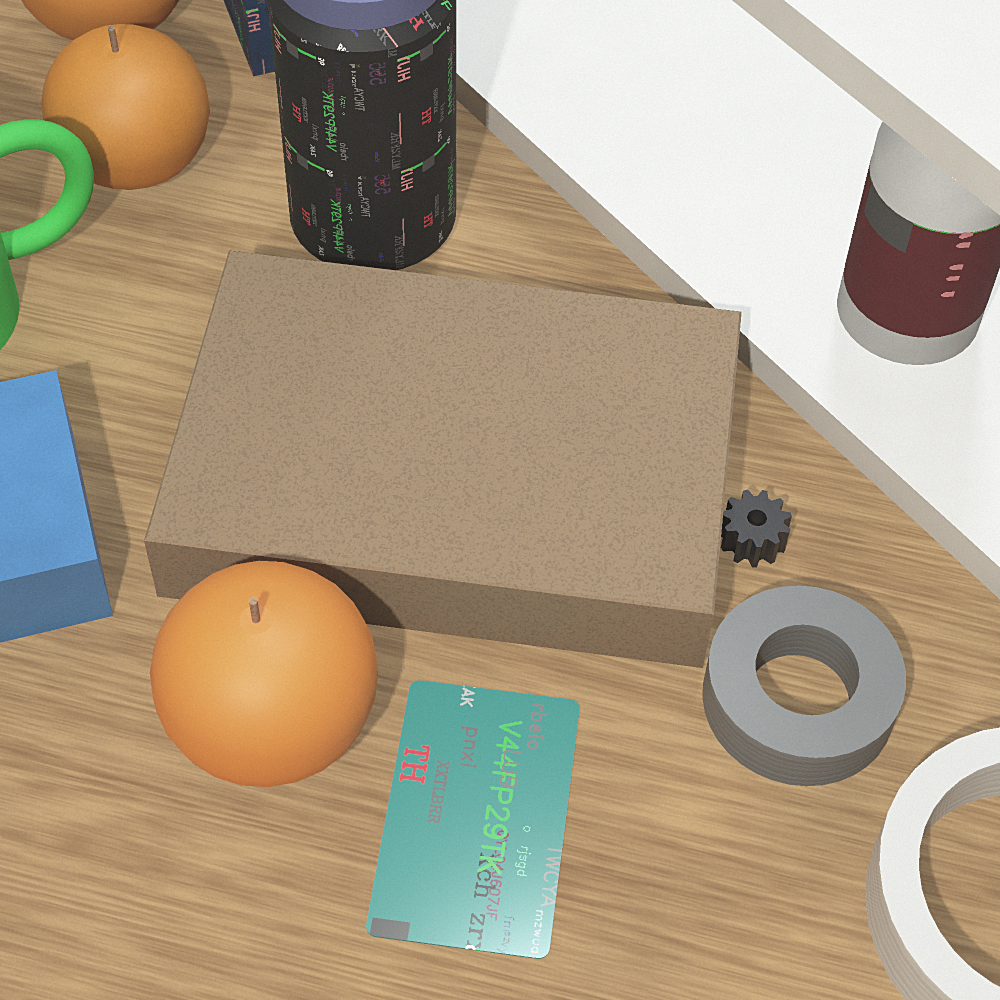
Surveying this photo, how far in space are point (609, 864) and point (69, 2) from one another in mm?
387

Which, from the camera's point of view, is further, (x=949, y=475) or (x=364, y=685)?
(x=949, y=475)

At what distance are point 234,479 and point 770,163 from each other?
24.7cm

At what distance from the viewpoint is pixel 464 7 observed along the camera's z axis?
2.554 ft

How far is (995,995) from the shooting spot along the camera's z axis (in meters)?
0.541

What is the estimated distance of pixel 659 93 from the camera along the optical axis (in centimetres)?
75.3

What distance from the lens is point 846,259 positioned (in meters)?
0.679

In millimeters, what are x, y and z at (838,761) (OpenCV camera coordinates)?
(102, 79, 591)

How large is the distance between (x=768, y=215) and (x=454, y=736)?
23.7 centimetres

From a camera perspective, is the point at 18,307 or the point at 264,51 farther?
the point at 264,51

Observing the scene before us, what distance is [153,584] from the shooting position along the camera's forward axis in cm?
64.0

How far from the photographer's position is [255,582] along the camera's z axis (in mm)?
570

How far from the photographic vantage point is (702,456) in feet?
2.068

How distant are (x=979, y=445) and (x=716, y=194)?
0.458ft

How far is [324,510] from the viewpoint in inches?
24.24

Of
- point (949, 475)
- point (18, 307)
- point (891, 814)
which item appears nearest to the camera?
point (891, 814)

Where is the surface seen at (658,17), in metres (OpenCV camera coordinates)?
(0.063, -0.191, 0.777)
